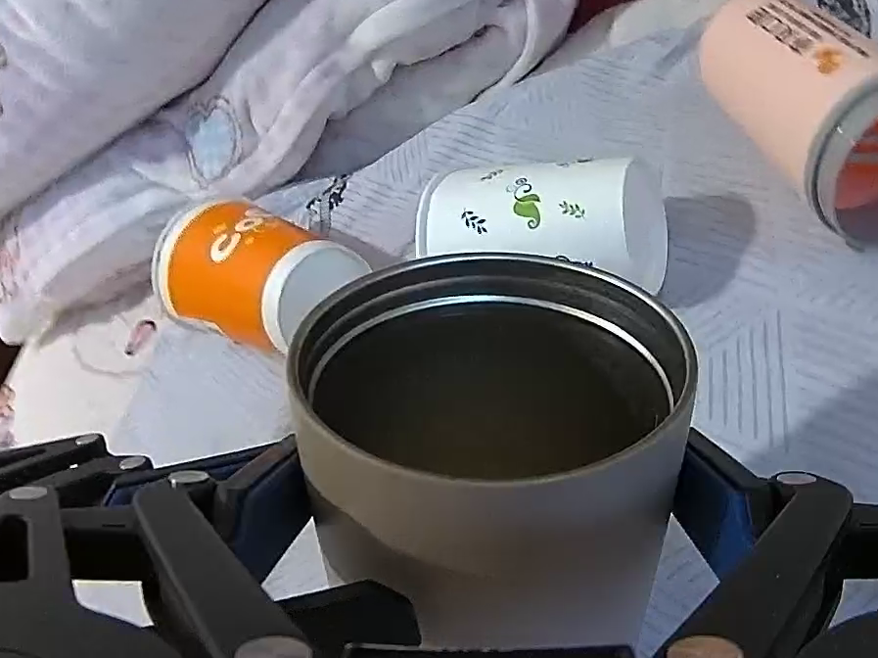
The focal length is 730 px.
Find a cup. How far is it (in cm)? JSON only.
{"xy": [596, 212], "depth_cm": 24.6}
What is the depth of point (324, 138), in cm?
47.8
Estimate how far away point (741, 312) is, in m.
0.245
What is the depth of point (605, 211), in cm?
24.4
